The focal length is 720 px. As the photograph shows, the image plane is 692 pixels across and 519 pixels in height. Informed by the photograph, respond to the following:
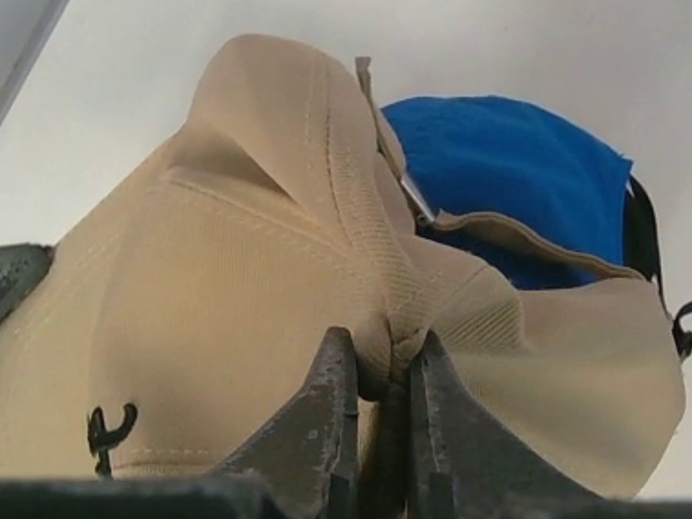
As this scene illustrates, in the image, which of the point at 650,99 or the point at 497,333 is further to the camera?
the point at 650,99

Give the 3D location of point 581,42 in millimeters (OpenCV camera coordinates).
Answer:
(176, -162, 521)

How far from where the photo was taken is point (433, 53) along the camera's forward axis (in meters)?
0.55

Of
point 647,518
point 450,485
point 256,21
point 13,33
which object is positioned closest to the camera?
point 647,518

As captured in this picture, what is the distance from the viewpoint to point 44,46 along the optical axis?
0.65 meters

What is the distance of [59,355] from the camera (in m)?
0.26

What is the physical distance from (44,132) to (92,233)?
412mm

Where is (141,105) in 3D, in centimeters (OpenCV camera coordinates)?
(-17.1, -13.0, 61.2)

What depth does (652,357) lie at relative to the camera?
190 millimetres

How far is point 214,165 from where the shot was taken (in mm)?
199

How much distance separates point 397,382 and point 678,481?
1.289 ft

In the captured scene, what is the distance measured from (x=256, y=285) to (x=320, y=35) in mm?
445

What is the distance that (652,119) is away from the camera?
0.49 meters

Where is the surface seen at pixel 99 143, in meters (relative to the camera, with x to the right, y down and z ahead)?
(-0.206, -0.098, 0.615)

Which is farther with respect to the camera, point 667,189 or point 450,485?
point 667,189

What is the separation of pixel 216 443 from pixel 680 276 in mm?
386

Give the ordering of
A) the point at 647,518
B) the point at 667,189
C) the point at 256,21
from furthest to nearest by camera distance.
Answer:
the point at 256,21 > the point at 667,189 > the point at 647,518

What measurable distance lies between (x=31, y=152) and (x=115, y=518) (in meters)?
0.66

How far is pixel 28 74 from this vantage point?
65.7 cm

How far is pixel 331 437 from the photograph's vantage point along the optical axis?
90 millimetres

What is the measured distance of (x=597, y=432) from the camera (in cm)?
17.6

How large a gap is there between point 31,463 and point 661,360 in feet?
0.70
